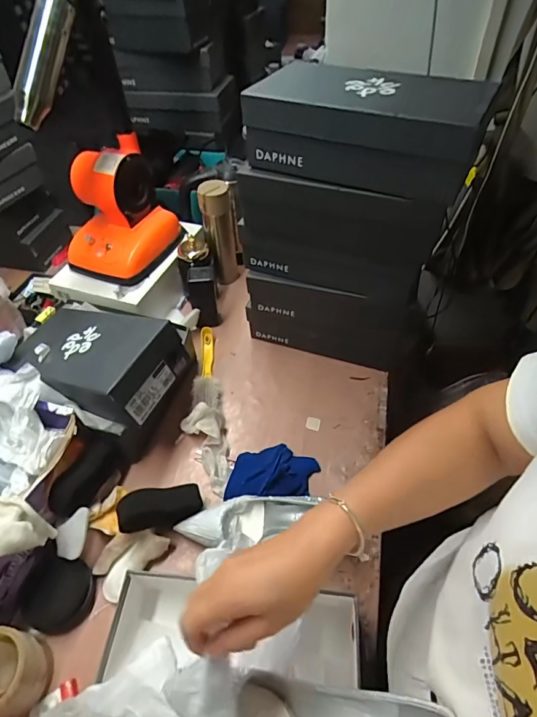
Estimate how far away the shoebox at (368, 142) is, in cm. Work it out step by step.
Edges: (242, 118), (480, 144)
Real size parallel to the image plane ≈ 32.8 cm
Apparent size = √((480 − 242)² + (144 − 118)²) = 239 px
Focal length ≈ 430 px
Depth = focal length × real size / apparent size = 430 × 32.8 / 239 = 59.0 cm
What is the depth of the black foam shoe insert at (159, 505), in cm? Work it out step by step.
Edges: (116, 513), (203, 504)
Real size parallel to the image plane ≈ 13.1 cm
Apparent size = √((203 − 116)² + (513 − 504)²) = 87 px
Depth = focal length × real size / apparent size = 430 × 13.1 / 87 = 64.7 cm
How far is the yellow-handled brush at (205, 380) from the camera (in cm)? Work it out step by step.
Edges: (206, 327), (206, 405)
Real size parallel to the image plane ≈ 15.7 cm
Apparent size = 405 − 327 = 78 px
Depth = focal length × real size / apparent size = 430 × 15.7 / 78 = 86.6 cm
